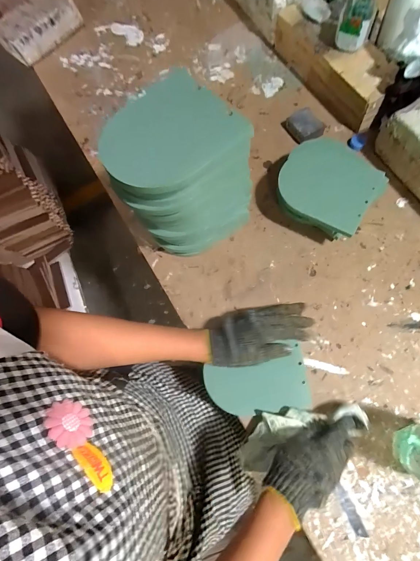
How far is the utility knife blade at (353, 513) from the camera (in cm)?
41.6
